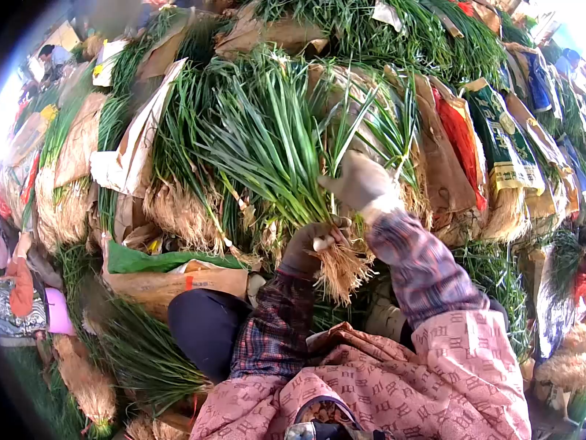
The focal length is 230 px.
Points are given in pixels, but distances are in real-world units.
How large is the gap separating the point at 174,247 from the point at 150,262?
0.321 ft

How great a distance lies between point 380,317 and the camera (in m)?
0.589

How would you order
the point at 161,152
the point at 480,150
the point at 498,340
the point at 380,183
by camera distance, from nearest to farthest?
the point at 498,340 < the point at 380,183 < the point at 480,150 < the point at 161,152

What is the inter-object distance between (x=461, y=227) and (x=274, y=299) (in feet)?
1.848

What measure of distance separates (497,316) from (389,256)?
19.7 cm

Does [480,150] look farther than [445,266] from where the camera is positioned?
Yes

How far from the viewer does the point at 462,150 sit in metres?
0.467

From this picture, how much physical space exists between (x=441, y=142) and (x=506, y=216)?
31.9 cm

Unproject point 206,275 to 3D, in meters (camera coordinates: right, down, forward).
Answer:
(-0.256, 0.160, 0.614)

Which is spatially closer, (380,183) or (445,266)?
(445,266)

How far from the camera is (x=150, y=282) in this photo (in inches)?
22.20

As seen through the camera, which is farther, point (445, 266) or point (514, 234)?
point (514, 234)

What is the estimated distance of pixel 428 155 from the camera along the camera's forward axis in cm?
53.8

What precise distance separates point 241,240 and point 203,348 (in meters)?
0.321

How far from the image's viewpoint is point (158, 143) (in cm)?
59.5

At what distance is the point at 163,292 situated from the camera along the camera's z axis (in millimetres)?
599

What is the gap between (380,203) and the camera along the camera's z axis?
315 mm

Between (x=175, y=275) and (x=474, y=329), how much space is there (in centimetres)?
68.2

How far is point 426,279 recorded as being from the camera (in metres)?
0.267

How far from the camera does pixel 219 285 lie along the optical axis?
660mm

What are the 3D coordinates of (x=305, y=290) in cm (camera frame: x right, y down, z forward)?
(1.9, 11.7, 36.3)

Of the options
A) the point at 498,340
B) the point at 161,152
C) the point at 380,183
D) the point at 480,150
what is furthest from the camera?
the point at 161,152

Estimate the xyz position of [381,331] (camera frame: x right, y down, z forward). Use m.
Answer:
(0.254, 0.331, 0.569)
